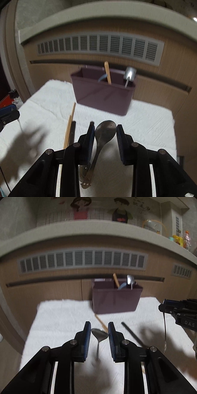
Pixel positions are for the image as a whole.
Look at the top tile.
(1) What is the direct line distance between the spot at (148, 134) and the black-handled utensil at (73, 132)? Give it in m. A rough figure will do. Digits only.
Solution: 0.21
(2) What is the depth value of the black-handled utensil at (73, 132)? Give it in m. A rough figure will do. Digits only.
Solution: 0.23
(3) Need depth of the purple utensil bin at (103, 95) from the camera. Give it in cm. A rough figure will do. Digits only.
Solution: 26
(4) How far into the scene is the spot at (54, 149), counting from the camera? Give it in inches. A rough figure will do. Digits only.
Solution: 8
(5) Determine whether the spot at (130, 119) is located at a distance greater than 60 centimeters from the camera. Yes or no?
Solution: no
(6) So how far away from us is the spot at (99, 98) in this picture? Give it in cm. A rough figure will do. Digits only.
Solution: 27
